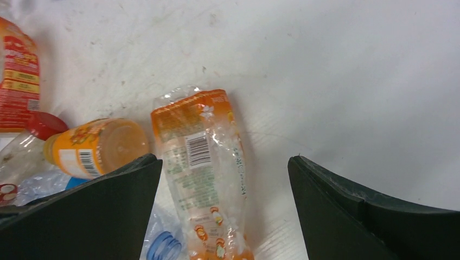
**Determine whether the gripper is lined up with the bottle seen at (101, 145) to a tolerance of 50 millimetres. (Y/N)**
N.

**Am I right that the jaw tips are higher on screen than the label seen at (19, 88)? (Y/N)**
N.

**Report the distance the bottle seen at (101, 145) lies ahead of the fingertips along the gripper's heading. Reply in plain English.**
Measured along the approach axis, the fingertips are short of the bottle seen at (101, 145) by 43 millimetres.

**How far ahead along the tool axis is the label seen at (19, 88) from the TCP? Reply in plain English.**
The approach depth from the fingertips to the label seen at (19, 88) is about 135 millimetres.

